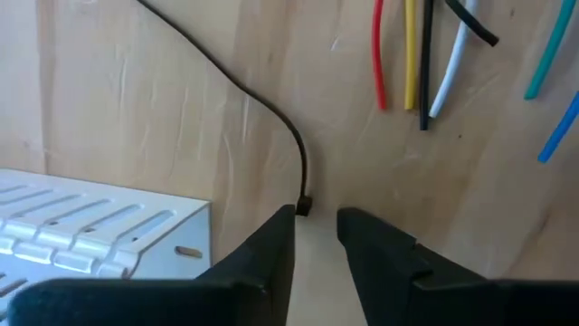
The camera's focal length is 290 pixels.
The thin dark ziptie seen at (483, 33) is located 2.9 inches from the end effector's fingertips.
